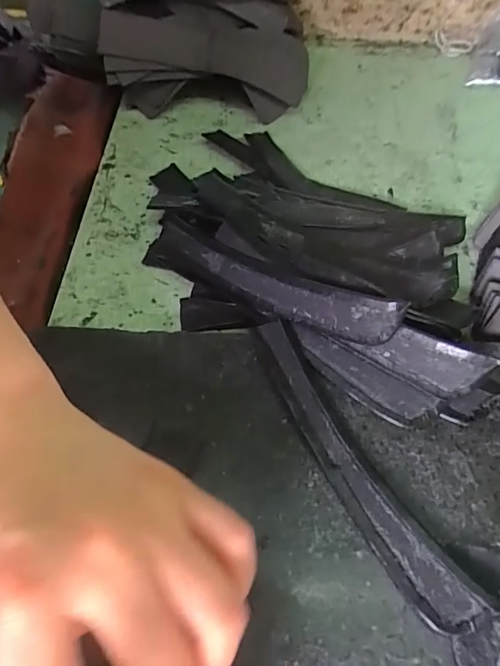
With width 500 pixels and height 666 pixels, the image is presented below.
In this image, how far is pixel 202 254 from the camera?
10.93 inches

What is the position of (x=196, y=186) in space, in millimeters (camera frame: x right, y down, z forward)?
(-39, -105, 331)

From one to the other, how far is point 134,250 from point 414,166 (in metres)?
0.224

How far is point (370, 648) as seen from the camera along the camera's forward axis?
0.179m

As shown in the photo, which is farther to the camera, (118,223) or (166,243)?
(118,223)

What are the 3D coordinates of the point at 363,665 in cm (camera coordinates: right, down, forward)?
(4.4, 12.7, 17.6)

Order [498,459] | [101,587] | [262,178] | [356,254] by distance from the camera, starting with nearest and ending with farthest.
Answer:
[101,587] → [498,459] → [356,254] → [262,178]

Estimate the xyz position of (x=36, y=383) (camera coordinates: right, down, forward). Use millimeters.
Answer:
(-85, 20, 184)

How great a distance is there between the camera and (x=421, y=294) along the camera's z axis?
259mm

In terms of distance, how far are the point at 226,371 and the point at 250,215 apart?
0.110 m

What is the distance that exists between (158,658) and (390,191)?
0.322 metres

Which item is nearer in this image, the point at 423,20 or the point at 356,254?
the point at 356,254

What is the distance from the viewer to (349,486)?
8.23 inches

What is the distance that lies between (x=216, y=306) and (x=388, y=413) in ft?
0.390

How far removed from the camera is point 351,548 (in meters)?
0.198

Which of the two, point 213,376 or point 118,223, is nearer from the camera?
point 213,376

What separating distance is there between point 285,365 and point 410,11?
407 mm

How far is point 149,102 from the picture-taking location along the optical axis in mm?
388

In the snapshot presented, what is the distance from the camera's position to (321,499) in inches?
8.21

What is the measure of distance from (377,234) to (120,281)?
16.8cm

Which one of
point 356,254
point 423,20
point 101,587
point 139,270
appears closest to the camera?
point 101,587

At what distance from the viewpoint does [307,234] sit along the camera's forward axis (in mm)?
289

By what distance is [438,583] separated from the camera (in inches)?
7.33
